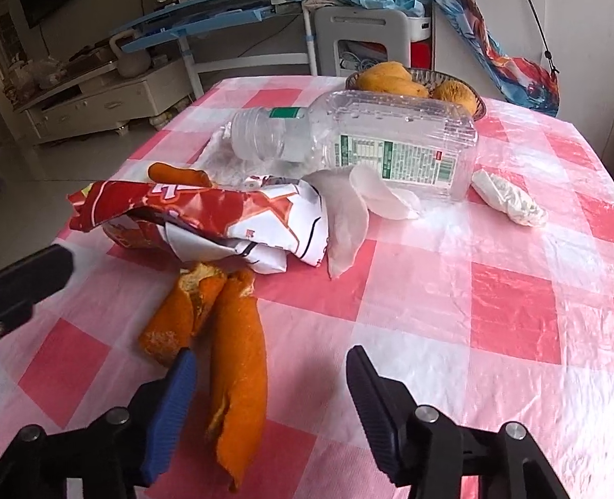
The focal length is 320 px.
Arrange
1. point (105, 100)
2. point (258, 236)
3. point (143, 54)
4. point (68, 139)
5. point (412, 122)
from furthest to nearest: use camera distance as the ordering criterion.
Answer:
point (68, 139) > point (105, 100) > point (143, 54) > point (412, 122) > point (258, 236)

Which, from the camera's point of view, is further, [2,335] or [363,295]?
[363,295]

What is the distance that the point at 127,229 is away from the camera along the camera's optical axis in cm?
15.3

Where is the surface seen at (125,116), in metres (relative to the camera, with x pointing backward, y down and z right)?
(-1.285, -0.686, -0.871)

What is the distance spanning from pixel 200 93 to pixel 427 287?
4.874ft

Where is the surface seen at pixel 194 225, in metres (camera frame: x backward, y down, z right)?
(-0.123, -0.010, -0.046)

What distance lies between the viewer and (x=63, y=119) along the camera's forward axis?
1418 millimetres

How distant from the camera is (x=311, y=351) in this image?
0.428 ft

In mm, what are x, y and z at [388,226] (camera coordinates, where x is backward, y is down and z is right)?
(-178, -13, 47)

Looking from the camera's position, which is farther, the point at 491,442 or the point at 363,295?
the point at 363,295

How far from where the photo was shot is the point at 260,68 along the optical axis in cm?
127.6

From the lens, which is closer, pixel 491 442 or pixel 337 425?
pixel 491 442

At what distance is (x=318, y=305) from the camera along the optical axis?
0.146 meters

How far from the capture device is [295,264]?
16.4 cm

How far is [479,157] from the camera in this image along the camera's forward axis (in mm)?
225

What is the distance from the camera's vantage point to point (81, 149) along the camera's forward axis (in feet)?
4.687

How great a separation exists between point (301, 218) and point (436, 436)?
10.6cm

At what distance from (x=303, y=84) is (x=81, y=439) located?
385mm

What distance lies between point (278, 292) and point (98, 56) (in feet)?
5.539

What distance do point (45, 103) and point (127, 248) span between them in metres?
2.288

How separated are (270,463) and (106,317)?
11.8 centimetres

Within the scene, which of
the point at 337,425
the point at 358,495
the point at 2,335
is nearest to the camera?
the point at 2,335

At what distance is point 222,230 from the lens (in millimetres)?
125
